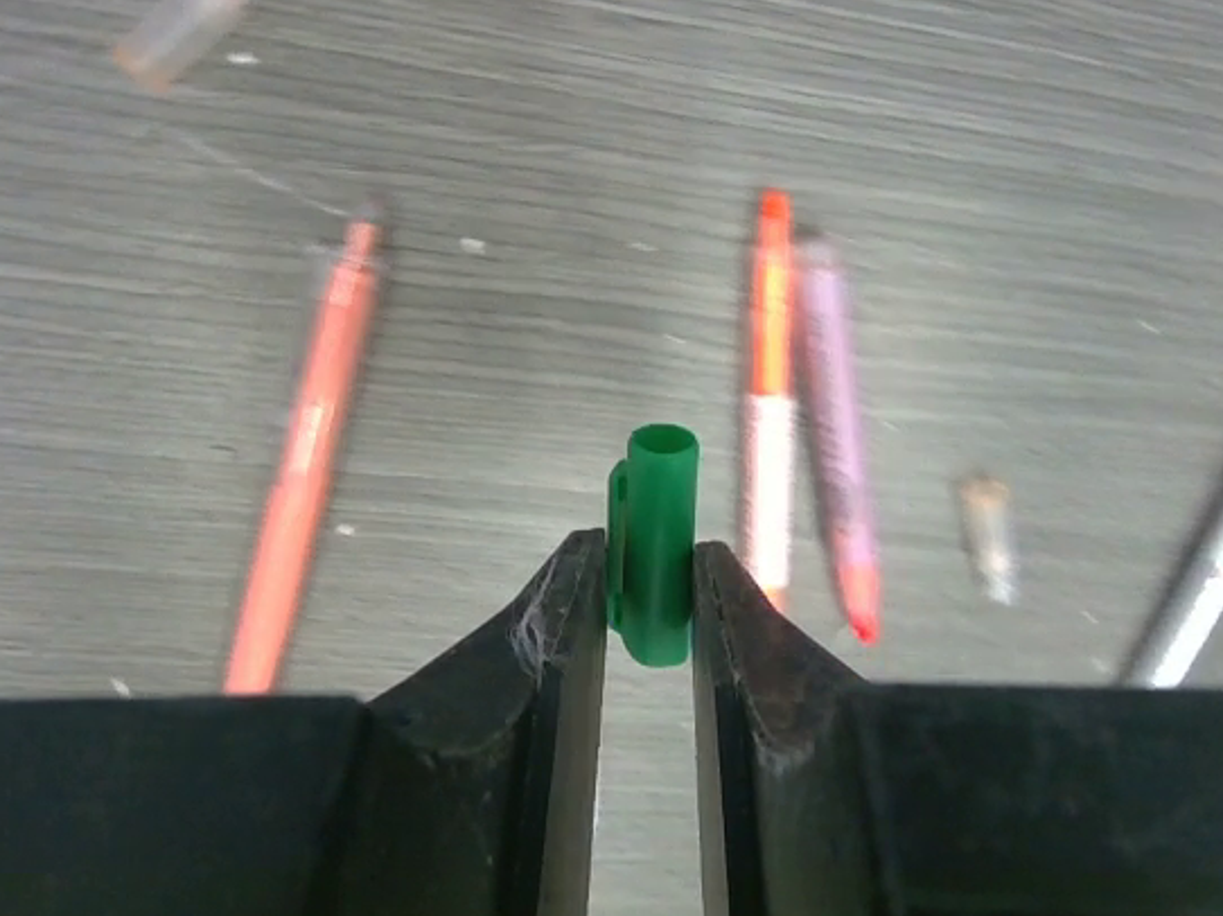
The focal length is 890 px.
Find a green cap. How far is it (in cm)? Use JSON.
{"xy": [653, 483], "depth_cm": 13.4}
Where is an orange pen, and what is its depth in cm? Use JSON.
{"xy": [296, 506], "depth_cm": 19.4}
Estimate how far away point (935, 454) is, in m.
0.221
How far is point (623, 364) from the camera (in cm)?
20.2
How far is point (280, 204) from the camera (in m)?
0.180
